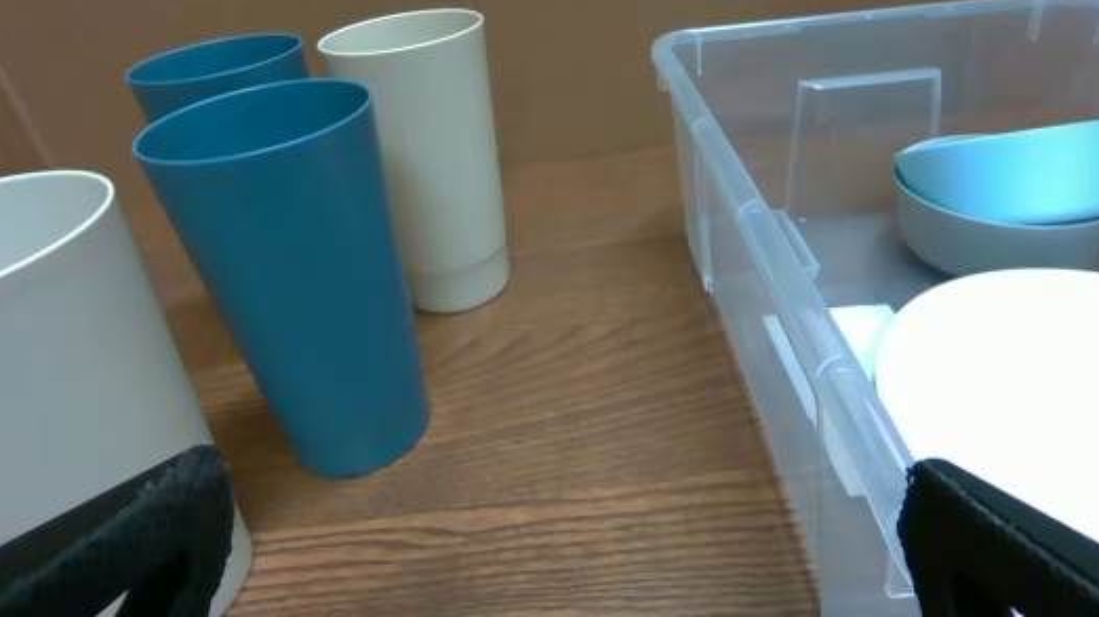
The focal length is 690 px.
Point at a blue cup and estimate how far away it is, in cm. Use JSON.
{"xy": [260, 161], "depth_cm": 23.1}
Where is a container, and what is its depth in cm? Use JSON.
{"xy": [807, 93], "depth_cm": 43.6}
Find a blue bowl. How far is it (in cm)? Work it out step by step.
Location: (1041, 175)
Endpoints: (1018, 131), (1029, 223)
Apparent span = √((1029 - 1018)² + (223 - 131)²) = 93 px
True span ≈ 4.7 cm
Depth = focal length × true span / apparent span = 690 × 4.7 / 93 = 34.9 cm
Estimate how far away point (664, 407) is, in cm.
33.8
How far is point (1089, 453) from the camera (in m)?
0.267
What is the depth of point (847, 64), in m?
0.429
